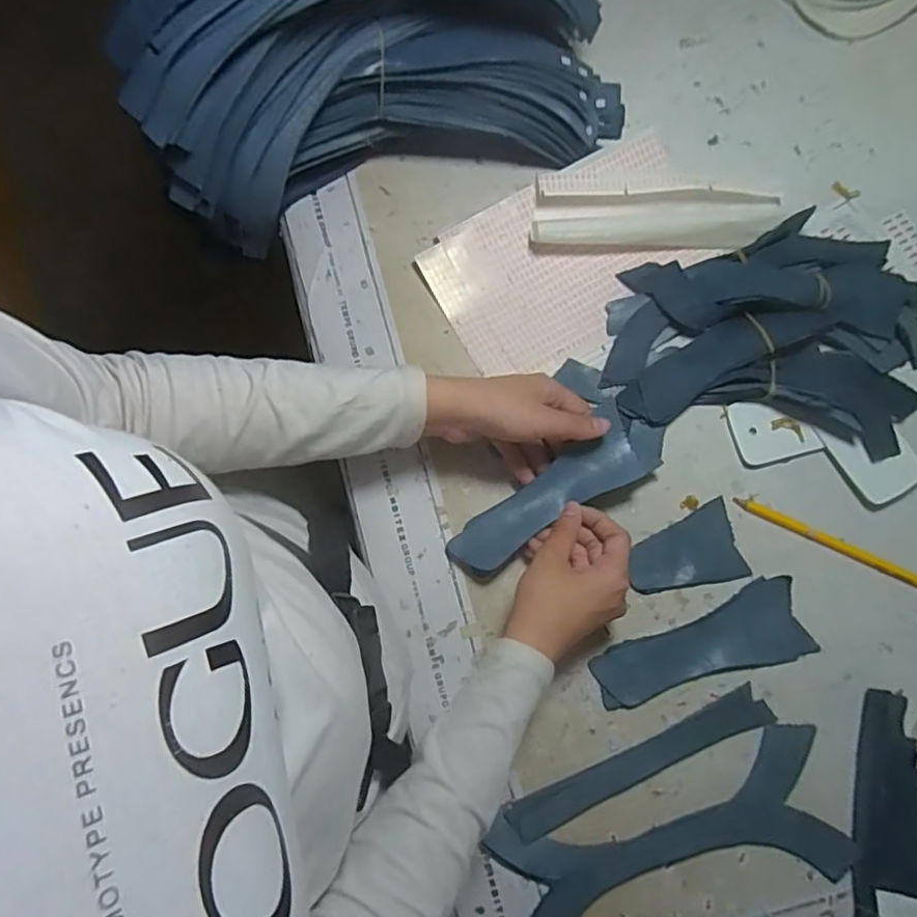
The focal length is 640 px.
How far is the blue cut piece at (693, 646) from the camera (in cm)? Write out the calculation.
Endpoints: (601, 693), (793, 613)
Real size: about 15.3 cm
Size in the image = sqrt((793 - 601)^2 + (693 - 613)^2) = 208 px
Depth = focal length * real size / size in the image = 640 * 15.3 / 208 = 47.1 cm
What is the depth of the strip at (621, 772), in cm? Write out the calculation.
Endpoints: (510, 826), (763, 701)
Real size: about 20.3 cm
Size in the image = sqrt((763 - 510)^2 + (826 - 701)^2) = 282 px
Depth = focal length * real size / size in the image = 640 * 20.3 / 282 = 46.1 cm
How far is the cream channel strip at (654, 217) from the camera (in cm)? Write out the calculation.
Endpoints: (532, 219), (780, 217)
Real size: about 20.1 cm
Size in the image = sqrt((780 - 532)^2 + (219 - 217)^2) = 248 px
Depth = focal length * real size / size in the image = 640 * 20.1 / 248 = 51.9 cm
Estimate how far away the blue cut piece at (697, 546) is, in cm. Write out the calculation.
Endpoints: (629, 577), (734, 536)
Real size: about 8.5 cm
Size in the image = sqrt((734 - 629)^2 + (577 - 536)^2) = 113 px
Depth = focal length * real size / size in the image = 640 * 8.5 / 113 = 48.1 cm
